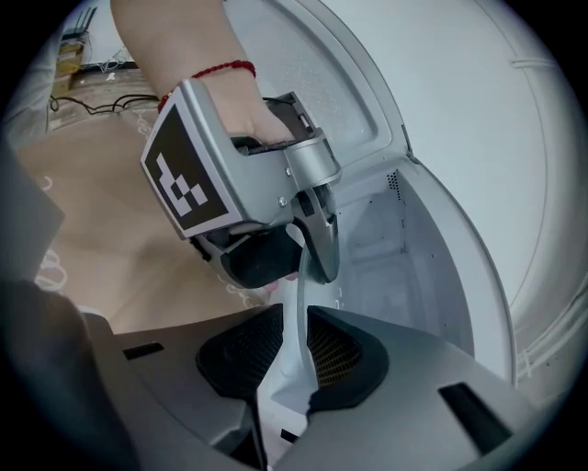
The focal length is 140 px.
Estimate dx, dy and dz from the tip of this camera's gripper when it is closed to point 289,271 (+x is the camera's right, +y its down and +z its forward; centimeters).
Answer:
(0.2, -1.8, 2.9)

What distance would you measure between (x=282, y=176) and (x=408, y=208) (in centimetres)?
21.3

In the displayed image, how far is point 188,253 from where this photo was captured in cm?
12.9

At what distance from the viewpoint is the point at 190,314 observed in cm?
11.1

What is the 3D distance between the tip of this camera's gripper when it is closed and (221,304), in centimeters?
8.9

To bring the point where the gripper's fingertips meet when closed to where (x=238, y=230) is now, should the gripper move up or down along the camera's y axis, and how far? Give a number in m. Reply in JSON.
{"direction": "up", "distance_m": 0.057}

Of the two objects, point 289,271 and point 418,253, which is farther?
point 418,253

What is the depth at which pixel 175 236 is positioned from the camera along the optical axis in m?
0.121

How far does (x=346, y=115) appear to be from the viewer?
140 millimetres

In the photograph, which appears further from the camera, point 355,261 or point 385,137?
point 355,261

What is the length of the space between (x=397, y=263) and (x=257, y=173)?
1.297 feet

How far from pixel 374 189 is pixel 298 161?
0.538 feet

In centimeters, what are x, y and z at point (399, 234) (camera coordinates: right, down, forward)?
(23.5, -0.5, 27.0)

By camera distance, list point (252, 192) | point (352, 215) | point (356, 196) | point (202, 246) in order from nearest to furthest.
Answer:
1. point (252, 192)
2. point (202, 246)
3. point (356, 196)
4. point (352, 215)

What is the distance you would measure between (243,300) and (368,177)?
248mm

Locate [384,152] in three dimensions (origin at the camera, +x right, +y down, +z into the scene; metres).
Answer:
(0.122, -0.114, 0.153)

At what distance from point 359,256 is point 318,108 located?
1.159 ft

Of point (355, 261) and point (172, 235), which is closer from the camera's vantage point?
point (172, 235)

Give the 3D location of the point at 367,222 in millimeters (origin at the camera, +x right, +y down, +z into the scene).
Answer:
(157, -30, 281)

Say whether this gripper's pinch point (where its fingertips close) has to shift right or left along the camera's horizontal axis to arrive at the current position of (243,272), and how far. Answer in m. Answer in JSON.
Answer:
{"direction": "left", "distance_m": 0.035}

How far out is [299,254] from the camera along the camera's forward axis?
0.144 meters

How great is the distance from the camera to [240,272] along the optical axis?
10.7cm

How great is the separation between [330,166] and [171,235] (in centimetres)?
16.5

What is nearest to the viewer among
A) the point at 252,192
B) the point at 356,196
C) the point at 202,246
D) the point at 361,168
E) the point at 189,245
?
the point at 252,192

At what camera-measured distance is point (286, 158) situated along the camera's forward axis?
89 mm

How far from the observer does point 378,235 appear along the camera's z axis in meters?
0.307

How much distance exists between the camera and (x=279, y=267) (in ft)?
0.422
